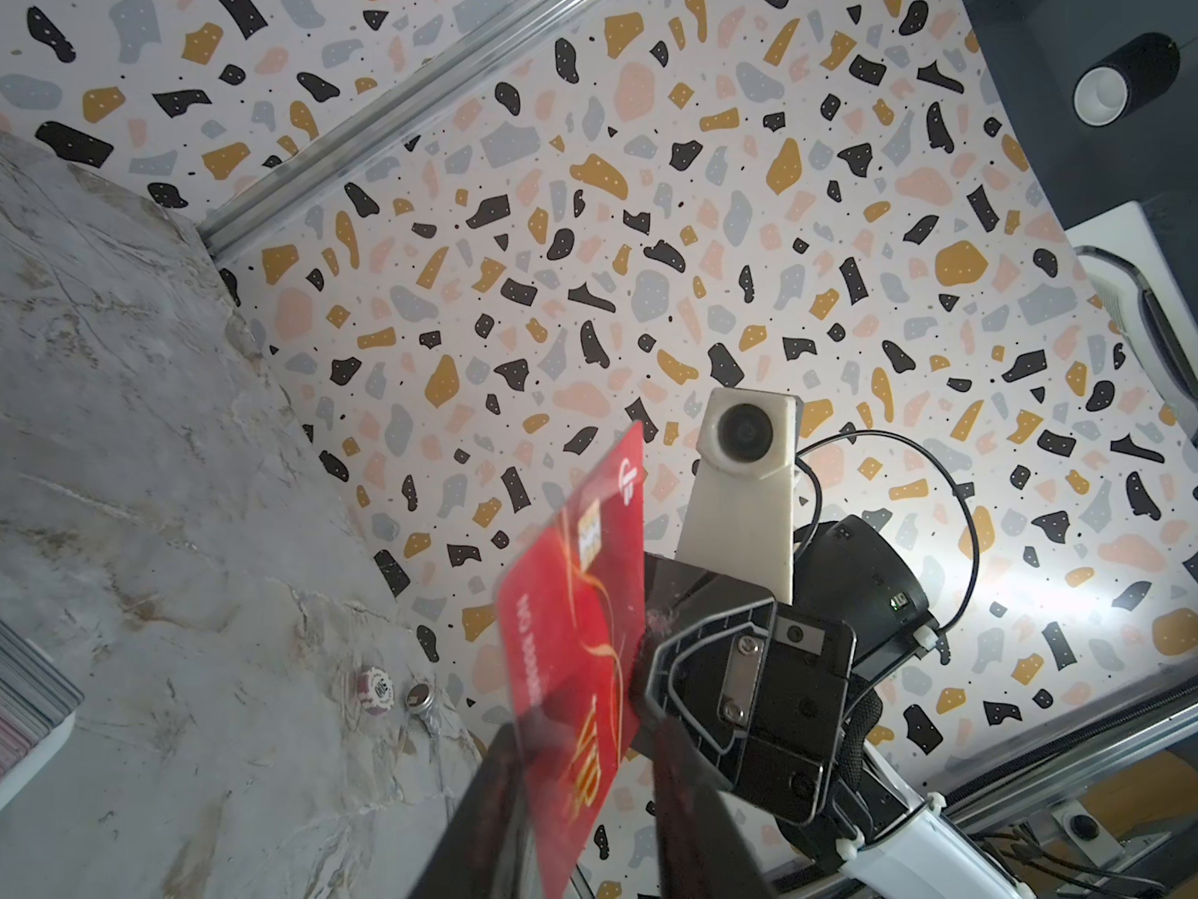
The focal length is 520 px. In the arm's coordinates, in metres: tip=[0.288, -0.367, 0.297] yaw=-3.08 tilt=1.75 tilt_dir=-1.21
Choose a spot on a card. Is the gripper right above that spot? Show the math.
Card: pixel (581, 630)
Going straight down, the gripper lands at: (569, 762)
Gap right in the picture ≈ -0.017 m, ignoring height (the point only appears right of the landing spot because of the viewpoint)
Gap up in the picture ≈ 0.005 m
Picture right, in the arm's axes = (cos(yaw), sin(yaw)) = (cos(-3.08), sin(-3.08)) = (-0.998, -0.062)
Picture up, in the arm's axes = (-sin(yaw), cos(yaw)) = (0.062, -0.998)
Move = gap right * picture right + gap up * picture up = -0.017 * (-0.998, -0.062) + 0.005 * (0.062, -0.998) = (0.017, -0.004) m
Target = tip + move = (0.288, -0.367) + (0.017, -0.004) = (0.305, -0.371) m
Distance to move = sqrt(0.017^2 + (-0.004)^2) = 0.017 m
Lined up (within 0.02 m)? 0.017 < 0.02, so yes
